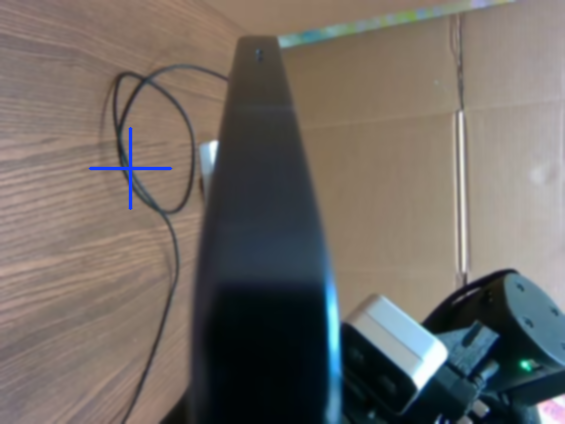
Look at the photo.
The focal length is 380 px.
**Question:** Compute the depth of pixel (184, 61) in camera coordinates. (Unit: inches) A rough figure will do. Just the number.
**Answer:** 25

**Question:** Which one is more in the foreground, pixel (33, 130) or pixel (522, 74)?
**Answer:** pixel (33, 130)

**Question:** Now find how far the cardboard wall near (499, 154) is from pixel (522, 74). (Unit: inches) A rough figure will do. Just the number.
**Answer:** 7

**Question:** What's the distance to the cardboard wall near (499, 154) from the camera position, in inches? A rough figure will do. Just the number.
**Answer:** 35

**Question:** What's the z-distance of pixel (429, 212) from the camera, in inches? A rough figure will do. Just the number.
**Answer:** 37

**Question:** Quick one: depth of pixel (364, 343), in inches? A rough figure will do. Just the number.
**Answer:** 7

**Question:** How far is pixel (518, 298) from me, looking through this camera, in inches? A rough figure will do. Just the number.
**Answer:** 9

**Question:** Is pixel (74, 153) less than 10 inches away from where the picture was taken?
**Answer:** no

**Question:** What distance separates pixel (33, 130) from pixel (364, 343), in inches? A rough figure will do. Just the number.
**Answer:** 15

